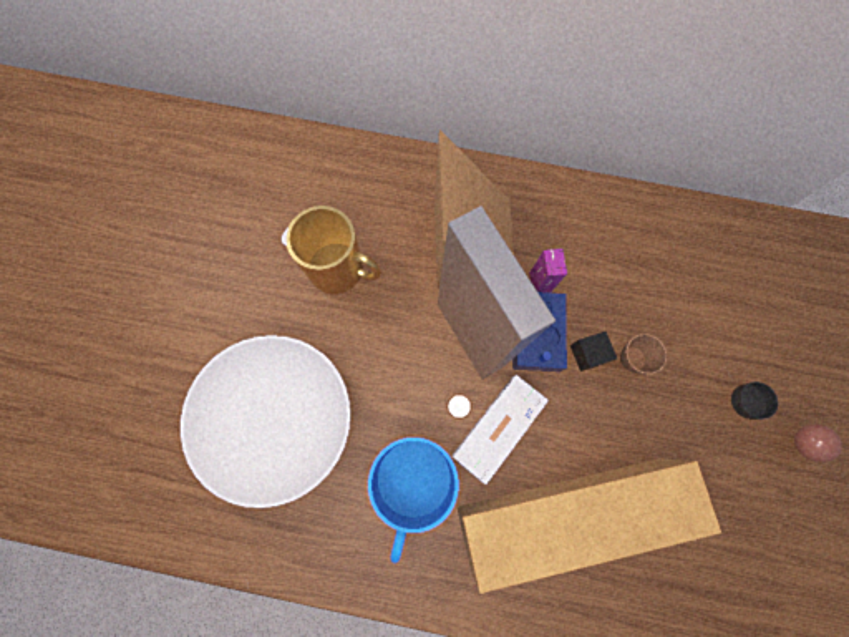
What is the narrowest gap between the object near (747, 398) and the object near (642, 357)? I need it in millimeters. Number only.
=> 101
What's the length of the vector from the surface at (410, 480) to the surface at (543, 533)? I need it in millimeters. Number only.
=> 159
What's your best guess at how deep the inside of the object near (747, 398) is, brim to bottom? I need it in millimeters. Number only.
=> 17
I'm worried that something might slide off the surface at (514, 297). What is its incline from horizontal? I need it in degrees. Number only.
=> 0
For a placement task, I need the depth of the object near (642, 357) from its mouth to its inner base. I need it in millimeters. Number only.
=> 37
